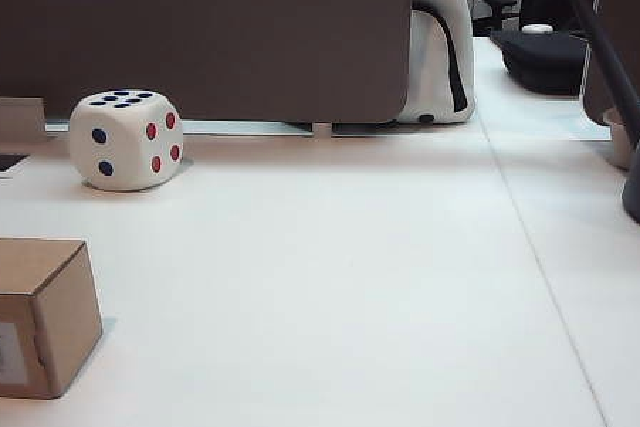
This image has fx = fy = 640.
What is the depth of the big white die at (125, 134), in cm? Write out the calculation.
True size ≈ 10.2 cm
Endpoints: (125, 90), (125, 190)
Size in pixels = 190 - 90 = 100 px
Distance = focal length × true size / size in pixels = 640 × 10.2 / 100 = 65.3 cm
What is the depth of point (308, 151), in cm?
73.9
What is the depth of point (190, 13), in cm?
71.4
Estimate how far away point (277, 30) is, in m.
0.72
